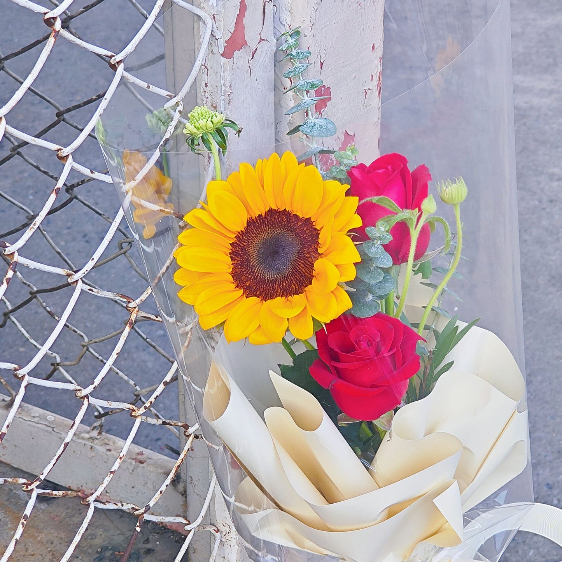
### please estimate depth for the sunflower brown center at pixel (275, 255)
23.5in.

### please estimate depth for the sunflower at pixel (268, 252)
23.5in.

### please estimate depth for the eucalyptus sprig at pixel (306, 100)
26.6in.

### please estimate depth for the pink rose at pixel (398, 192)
24.2in.

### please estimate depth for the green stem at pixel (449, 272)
25.4in.

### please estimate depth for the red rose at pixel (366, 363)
23.4in.

